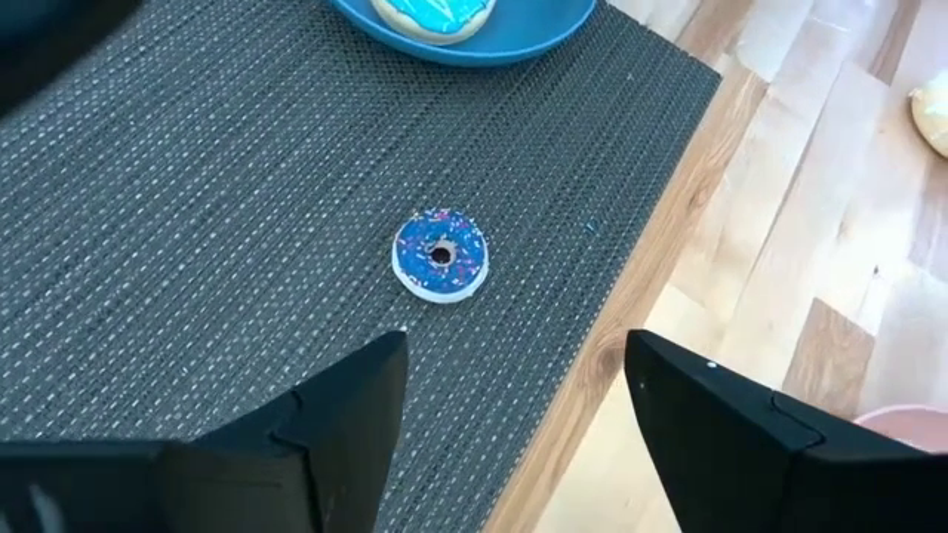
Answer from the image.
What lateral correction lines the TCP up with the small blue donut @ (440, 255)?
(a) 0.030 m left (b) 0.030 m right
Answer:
(a)
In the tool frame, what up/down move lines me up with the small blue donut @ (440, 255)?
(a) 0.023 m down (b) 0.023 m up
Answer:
(a)
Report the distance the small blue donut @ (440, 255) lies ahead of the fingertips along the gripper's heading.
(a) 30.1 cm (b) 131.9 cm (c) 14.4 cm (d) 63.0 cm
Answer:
(c)
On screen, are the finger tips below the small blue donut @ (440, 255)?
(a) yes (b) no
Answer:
(a)
